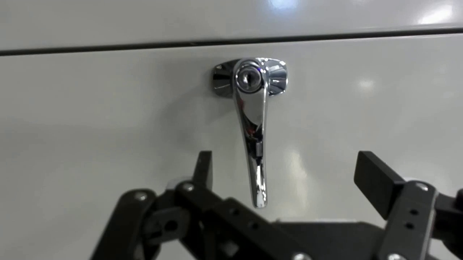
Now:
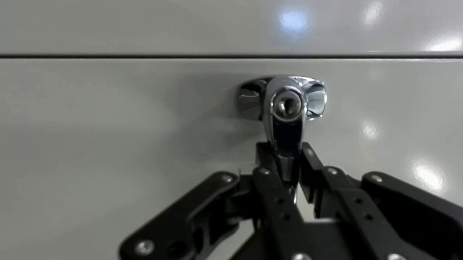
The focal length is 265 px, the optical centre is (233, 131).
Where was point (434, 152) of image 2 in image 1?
[403, 126]
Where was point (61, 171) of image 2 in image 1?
[41, 165]
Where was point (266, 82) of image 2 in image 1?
[235, 62]
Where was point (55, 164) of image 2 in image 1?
[34, 159]
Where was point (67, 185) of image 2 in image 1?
[49, 178]
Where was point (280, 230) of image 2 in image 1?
on the gripper
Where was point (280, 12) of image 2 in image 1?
out of view
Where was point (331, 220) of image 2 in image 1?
on the gripper
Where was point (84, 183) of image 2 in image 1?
[65, 175]
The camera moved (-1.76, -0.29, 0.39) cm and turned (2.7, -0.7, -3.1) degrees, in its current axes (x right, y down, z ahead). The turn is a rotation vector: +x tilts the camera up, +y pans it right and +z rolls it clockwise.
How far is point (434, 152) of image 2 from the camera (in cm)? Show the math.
In image 1: (403, 126)
Lens distortion: small
Corrected for the turn = (403, 126) rotated by (-2.7, 0.7, 3.1) degrees = (407, 148)
Disparity in x = 407 − 434 = -27 px
Pixels from centre = 407 − 233 = 174 px
Depth = (focal length × move right − pixels from centre × move ahead) ÷ disparity = (265 × (-1.76) − 174 × 0.39) ÷ (-27) = (-466.4 − 67.86) ÷ (-27) = -534.26 ÷ (-27) = 19.8 cm
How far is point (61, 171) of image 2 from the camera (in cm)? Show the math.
In image 1: (41, 165)
Lens distortion: small
Corrected for the turn = (41, 165) rotated by (-2.7, 0.7, 3.1) degrees = (43, 167)
Disparity in x = 43 − 61 = -18 px
Pixels from centre = 43 − 233 = -190 px
Depth = (focal length × move right − pixels from centre × move ahead) ÷ disparity = (265 × (-1.76) − (-190) × 0.39) ÷ (-18) = (-466.4 − (-74.1)) ÷ (-18) = -392.3 ÷ (-18) = 21.8 cm
